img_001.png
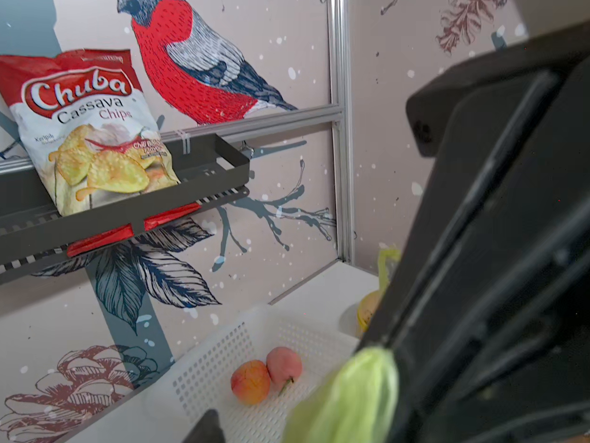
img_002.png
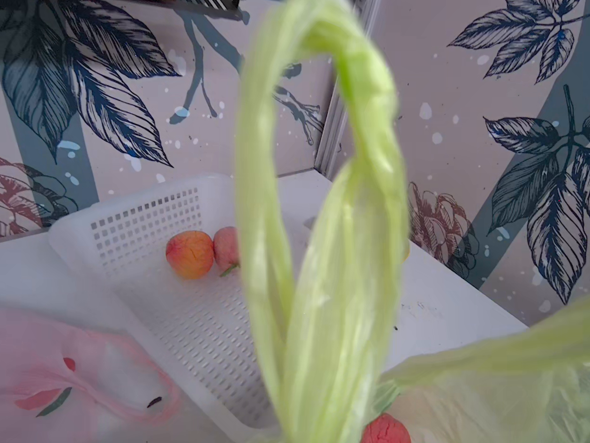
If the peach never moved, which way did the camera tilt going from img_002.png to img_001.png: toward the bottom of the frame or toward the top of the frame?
toward the top of the frame
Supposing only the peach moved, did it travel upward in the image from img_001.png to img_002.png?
yes
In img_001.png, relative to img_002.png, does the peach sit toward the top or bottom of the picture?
bottom
